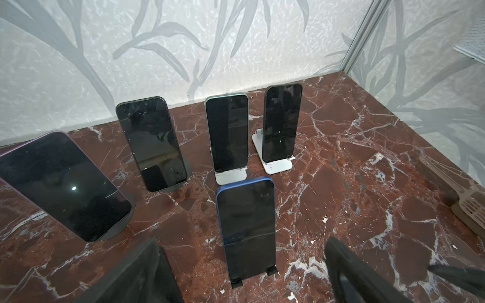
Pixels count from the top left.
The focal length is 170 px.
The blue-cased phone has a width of 2.8 inches.
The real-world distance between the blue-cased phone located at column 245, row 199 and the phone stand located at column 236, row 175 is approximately 6.6 inches.
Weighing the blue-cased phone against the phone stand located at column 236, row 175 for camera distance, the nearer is the blue-cased phone.
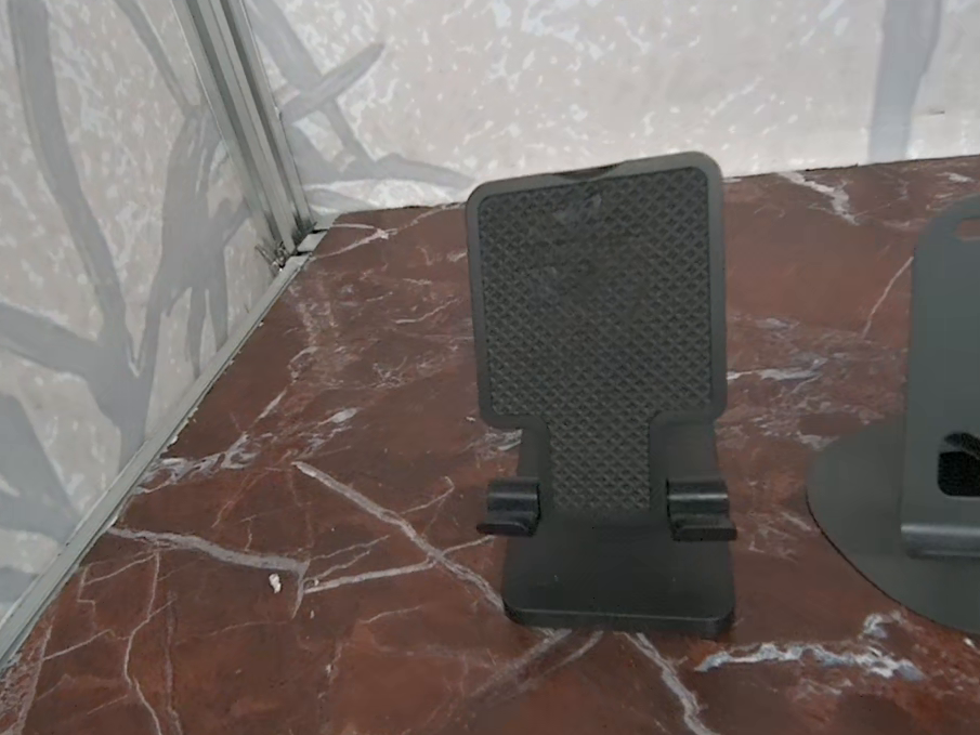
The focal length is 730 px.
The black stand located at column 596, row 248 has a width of 2.6 inches.
